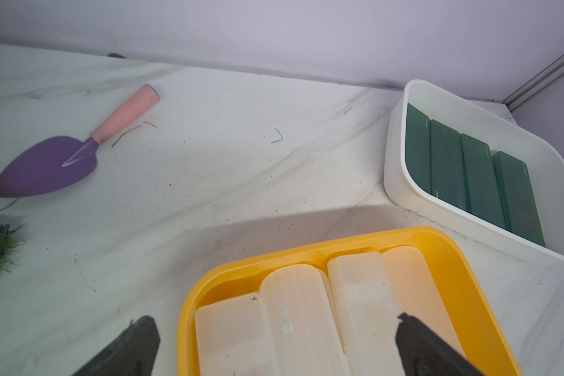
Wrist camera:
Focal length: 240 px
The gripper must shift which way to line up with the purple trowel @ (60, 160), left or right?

Left

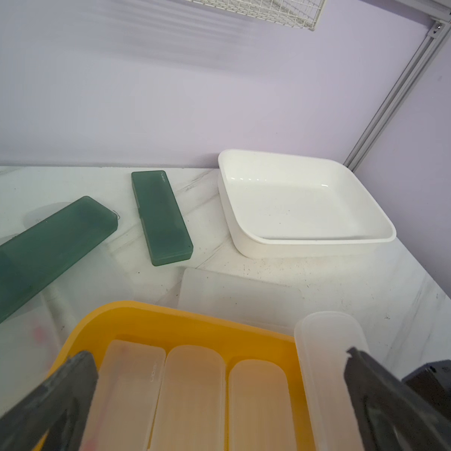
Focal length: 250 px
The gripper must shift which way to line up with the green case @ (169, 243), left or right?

Left

